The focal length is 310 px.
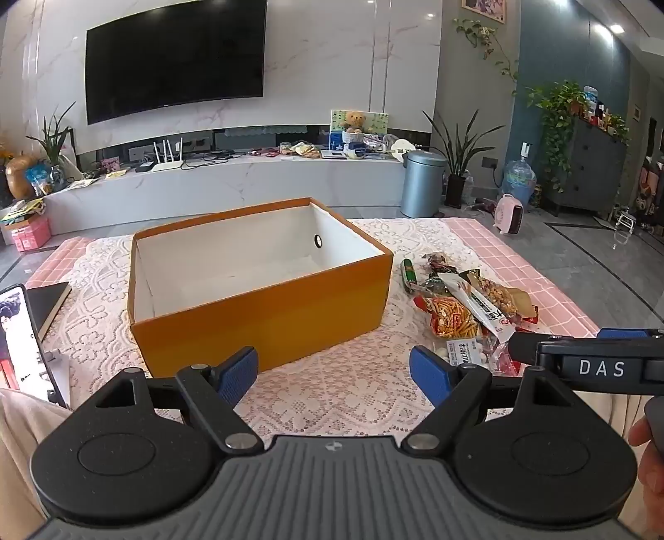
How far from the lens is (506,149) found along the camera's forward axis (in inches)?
84.43

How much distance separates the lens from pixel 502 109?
1.93 m

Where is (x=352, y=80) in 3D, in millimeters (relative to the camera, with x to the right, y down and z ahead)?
(128, -1256, 1683)

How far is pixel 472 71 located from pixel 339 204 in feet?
4.78

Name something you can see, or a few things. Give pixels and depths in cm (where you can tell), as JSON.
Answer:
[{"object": "stand", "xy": [61, 371]}, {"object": "dark book", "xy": [45, 303]}, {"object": "open orange box", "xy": [265, 307], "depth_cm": 30.7}]

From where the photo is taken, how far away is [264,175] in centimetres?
170.3

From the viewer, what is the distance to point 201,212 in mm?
1739

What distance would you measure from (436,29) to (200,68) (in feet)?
5.12

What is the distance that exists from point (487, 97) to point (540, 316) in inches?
85.85

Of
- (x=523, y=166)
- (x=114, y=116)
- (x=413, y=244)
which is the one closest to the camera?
(x=413, y=244)

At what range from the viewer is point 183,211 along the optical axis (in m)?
1.70

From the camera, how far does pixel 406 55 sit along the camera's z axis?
162.3 cm

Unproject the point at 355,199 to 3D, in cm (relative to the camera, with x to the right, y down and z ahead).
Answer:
(14.6, -49.5, 189.7)

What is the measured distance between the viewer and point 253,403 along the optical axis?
1.055 ft

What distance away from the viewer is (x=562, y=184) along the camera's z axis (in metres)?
2.09

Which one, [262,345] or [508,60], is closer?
[262,345]

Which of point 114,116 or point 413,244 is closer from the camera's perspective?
point 413,244

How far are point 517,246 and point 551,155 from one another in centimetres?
126.4
